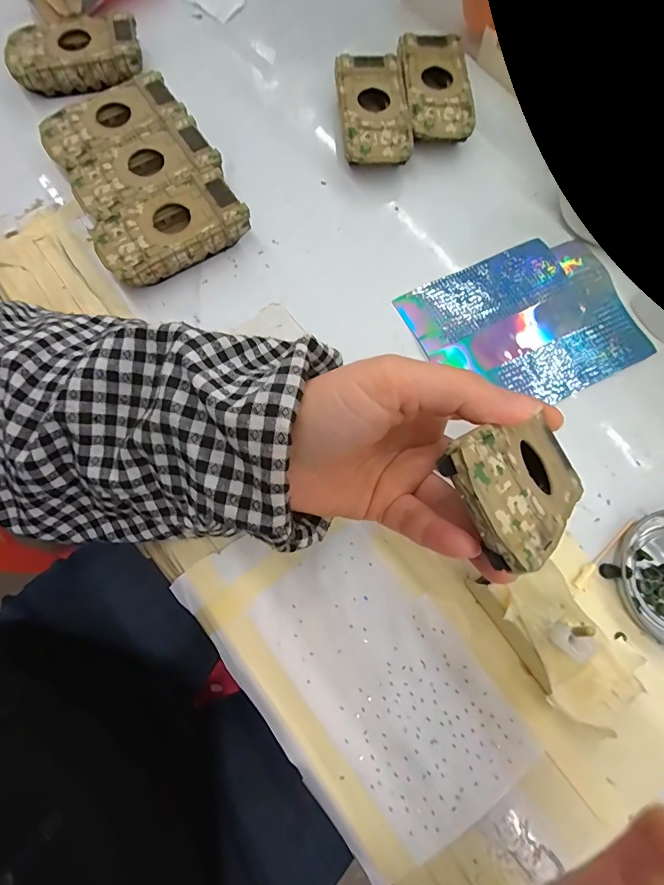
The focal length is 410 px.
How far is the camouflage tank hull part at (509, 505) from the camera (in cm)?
16.1
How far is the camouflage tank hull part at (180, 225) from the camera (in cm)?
28.2
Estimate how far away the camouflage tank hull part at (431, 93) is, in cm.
32.6
